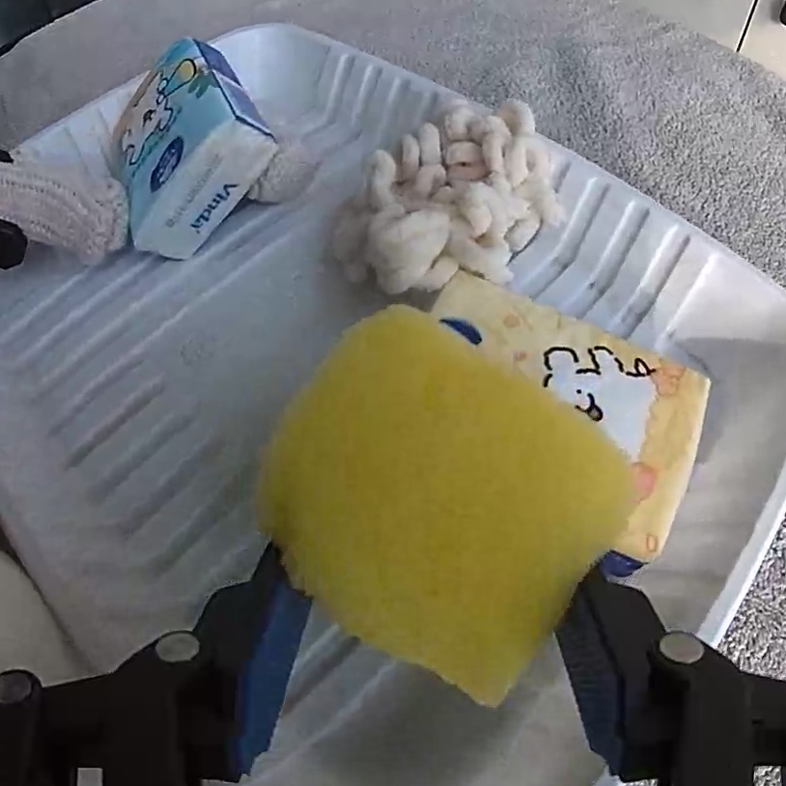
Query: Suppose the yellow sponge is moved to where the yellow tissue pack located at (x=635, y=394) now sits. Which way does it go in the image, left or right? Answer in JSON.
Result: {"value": "right"}
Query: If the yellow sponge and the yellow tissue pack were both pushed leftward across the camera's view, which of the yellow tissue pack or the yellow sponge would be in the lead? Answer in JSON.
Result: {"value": "the yellow sponge"}
